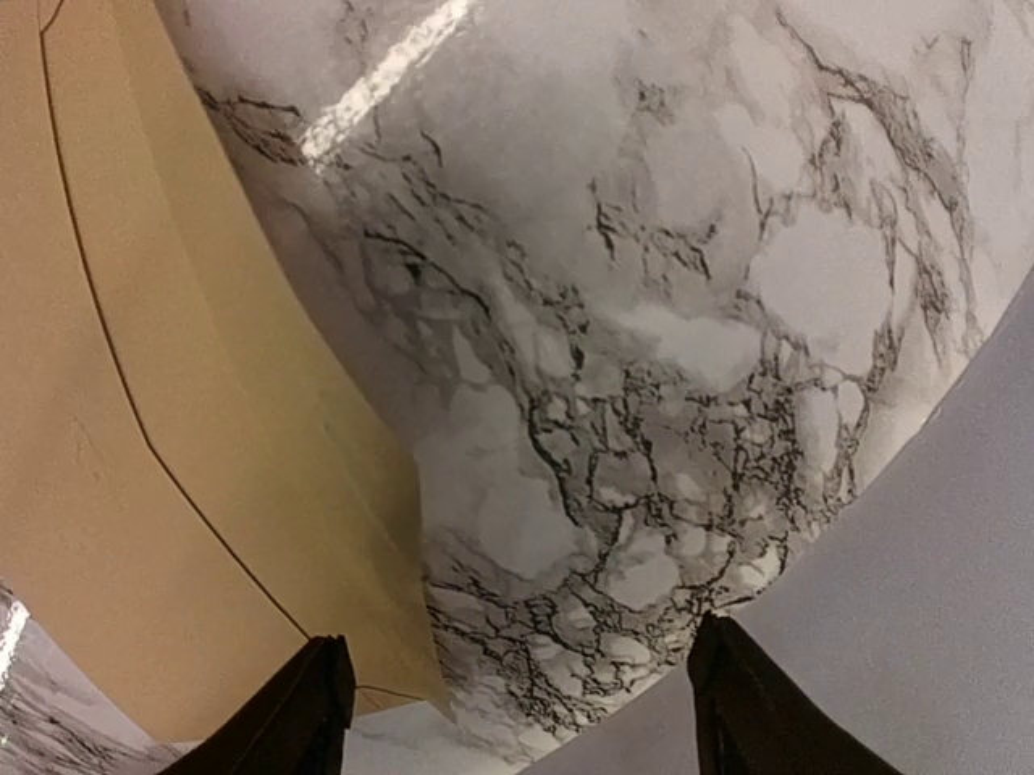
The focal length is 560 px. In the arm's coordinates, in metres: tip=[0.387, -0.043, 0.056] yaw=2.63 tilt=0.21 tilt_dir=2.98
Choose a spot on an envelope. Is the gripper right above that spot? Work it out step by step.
Envelope: at (210, 509)
Spot straight below the gripper: (472, 526)
Gap right in the picture ~ -0.065 m
Gap up in the picture ~ 0.011 m
Picture right, in the arm's axes = (cos(yaw), sin(yaw)) = (cos(2.63), sin(2.63)) = (-0.872, 0.490)
Picture up, in the arm's axes = (-sin(yaw), cos(yaw)) = (-0.490, -0.872)
Move = gap right * picture right + gap up * picture up = -0.065 * (-0.872, 0.490) + 0.011 * (-0.490, -0.872) = (0.051, -0.041) m
Goal = tip + move = (0.387, -0.043) + (0.051, -0.041) = (0.438, -0.084) m
Length of the move = sqrt(0.051**2 + (-0.041)**2) = 0.065 m
Lined up (within 0.02 m)? 0.065 >= 0.02, so no
